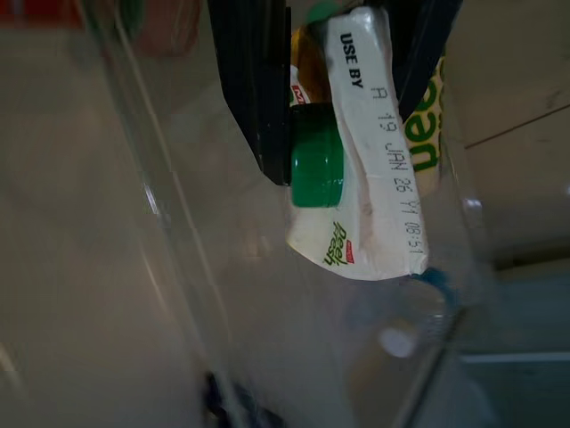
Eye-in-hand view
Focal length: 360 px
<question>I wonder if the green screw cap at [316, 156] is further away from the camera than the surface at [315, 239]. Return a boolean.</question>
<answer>False</answer>
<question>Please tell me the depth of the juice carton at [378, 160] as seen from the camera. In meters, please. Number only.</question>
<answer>0.076</answer>
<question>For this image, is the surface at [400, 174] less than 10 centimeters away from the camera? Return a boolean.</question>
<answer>True</answer>
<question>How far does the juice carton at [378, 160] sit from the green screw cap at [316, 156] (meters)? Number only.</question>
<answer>0.016</answer>
